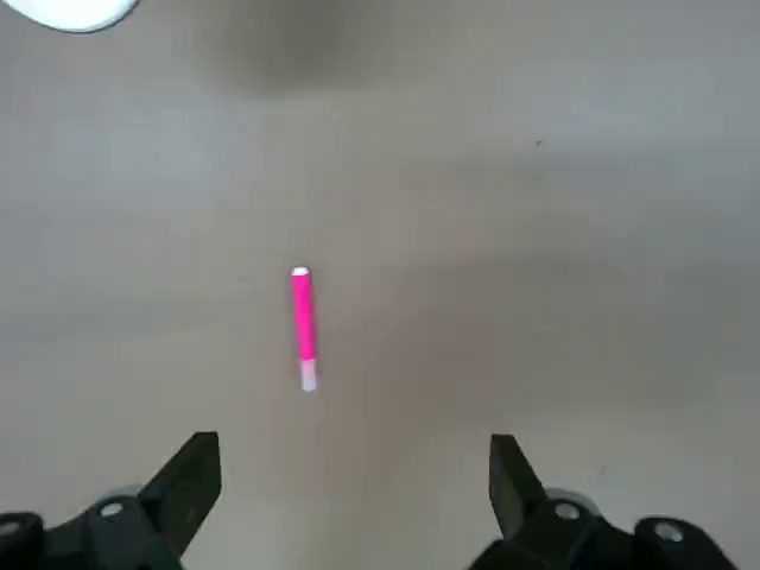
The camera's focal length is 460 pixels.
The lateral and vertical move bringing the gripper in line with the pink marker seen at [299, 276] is 78mm to the left and 27mm up.
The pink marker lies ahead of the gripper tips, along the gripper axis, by 305mm.
